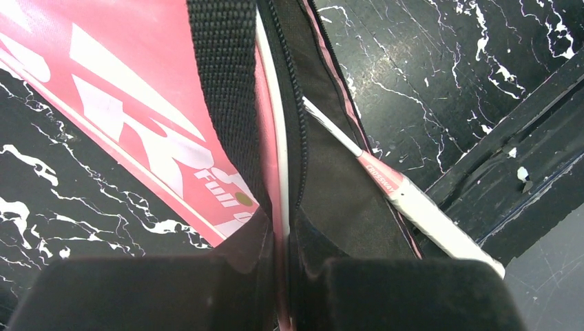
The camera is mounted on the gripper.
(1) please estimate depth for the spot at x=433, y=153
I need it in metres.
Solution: ~0.309 m.
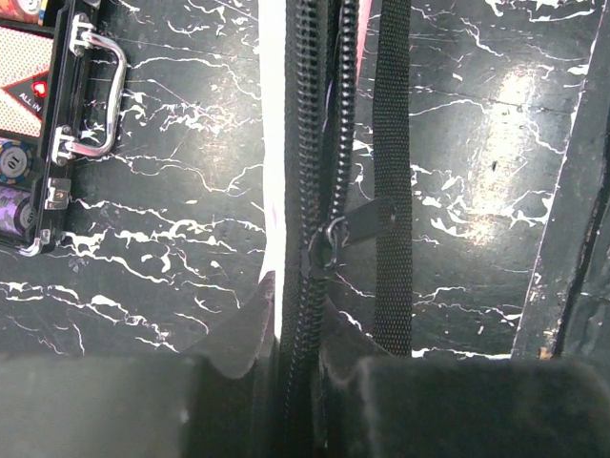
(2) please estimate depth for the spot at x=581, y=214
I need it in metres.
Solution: ~0.318 m.
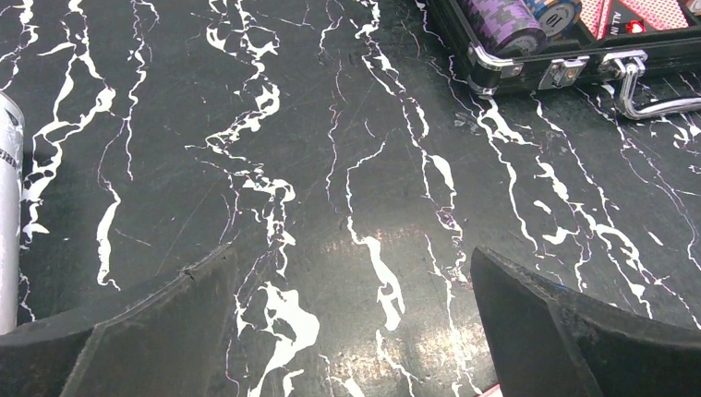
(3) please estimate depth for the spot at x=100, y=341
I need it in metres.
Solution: ~0.072 m.
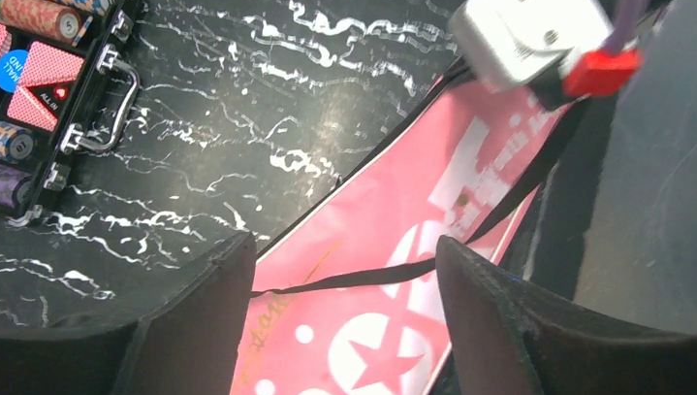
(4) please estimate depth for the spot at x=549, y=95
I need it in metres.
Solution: ~0.170 m.
